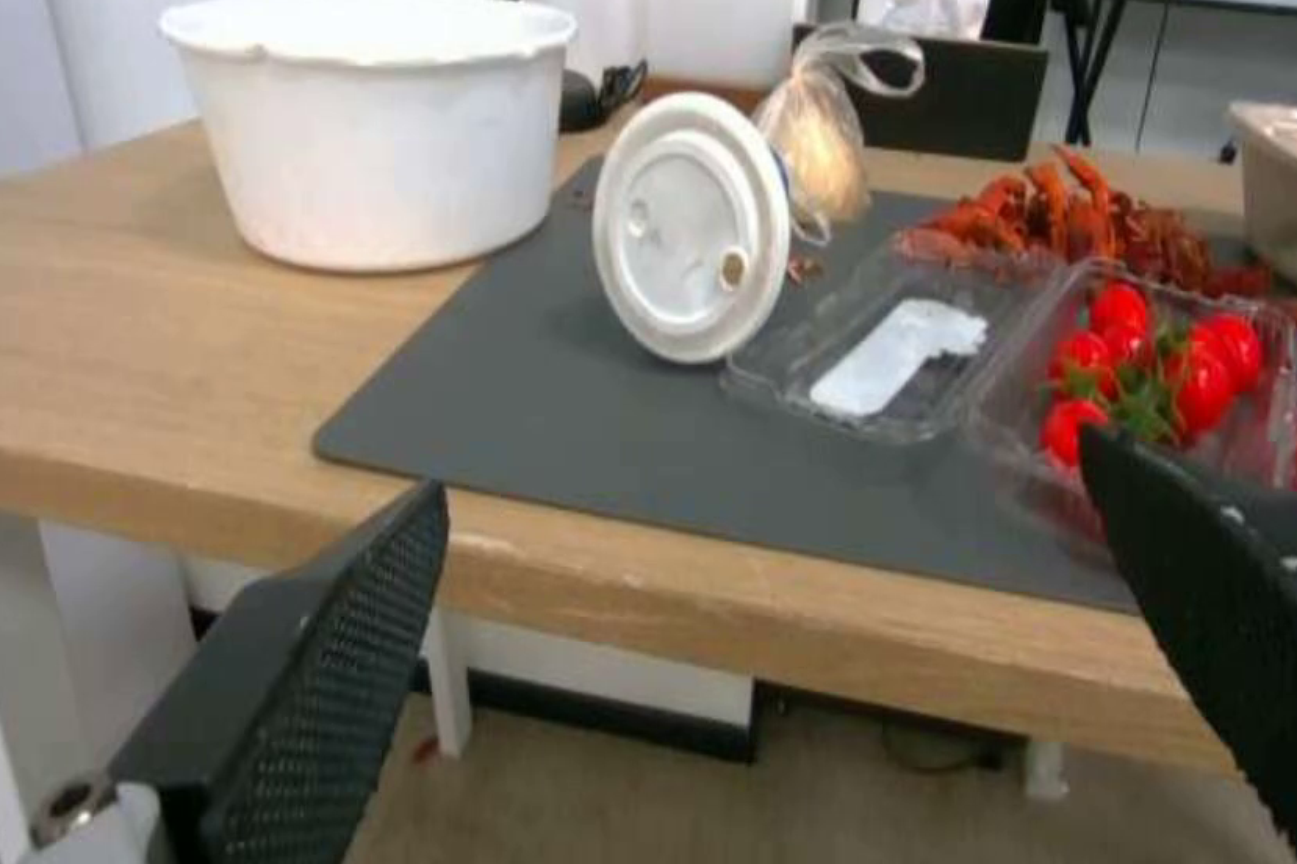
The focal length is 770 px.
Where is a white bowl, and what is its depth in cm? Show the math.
Pixel: (379, 124)
Endpoints: (207, 131), (556, 131)
Apparent span = 556 − 207 = 349 px
Real span ≈ 18.5 cm
Distance = focal length × real span ÷ apparent span = 770 × 18.5 ÷ 349 = 40.8 cm
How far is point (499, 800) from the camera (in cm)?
112.3
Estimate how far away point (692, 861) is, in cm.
107.1
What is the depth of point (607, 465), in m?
0.293
